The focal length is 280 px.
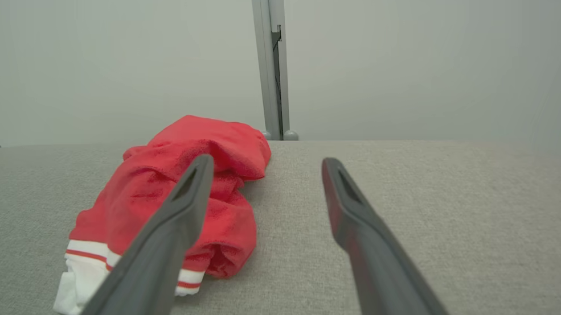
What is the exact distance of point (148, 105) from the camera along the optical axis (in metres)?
0.734

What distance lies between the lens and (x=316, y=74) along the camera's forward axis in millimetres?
637

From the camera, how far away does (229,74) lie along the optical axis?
2.172ft

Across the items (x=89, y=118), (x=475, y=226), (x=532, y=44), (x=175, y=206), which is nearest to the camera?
(x=175, y=206)

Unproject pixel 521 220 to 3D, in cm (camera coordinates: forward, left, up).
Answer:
(25.5, -21.9, -5.8)

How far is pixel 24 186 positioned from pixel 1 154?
0.197 m

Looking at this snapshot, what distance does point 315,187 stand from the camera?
30.9cm

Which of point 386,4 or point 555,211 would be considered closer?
point 555,211

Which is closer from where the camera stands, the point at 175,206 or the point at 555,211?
the point at 175,206

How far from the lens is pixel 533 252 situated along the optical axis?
0.224 metres

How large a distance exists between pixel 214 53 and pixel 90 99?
40.1 cm

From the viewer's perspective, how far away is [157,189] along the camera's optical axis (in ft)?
0.611

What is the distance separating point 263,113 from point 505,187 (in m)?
0.516

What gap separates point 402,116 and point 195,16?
0.526 meters

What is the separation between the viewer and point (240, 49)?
2.064 feet

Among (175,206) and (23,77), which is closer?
(175,206)

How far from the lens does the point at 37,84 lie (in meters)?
0.748

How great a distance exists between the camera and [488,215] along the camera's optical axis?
26.2 centimetres

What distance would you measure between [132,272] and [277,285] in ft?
0.550

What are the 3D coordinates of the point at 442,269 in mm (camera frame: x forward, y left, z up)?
(215, -123, -85)

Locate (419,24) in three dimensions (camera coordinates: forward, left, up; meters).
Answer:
(0.555, -0.279, 0.268)

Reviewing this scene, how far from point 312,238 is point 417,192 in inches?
5.11

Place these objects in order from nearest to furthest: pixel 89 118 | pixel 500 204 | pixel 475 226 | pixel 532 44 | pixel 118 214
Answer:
pixel 118 214 < pixel 475 226 < pixel 500 204 < pixel 532 44 < pixel 89 118
